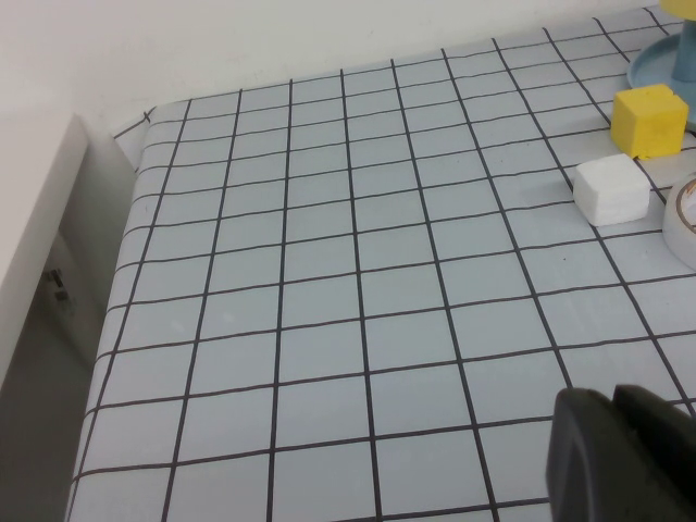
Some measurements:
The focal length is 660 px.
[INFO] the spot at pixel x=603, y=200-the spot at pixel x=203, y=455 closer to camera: The spot at pixel x=203, y=455.
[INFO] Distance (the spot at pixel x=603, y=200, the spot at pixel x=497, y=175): 0.083 metres.
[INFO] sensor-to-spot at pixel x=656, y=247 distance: 0.373 metres.
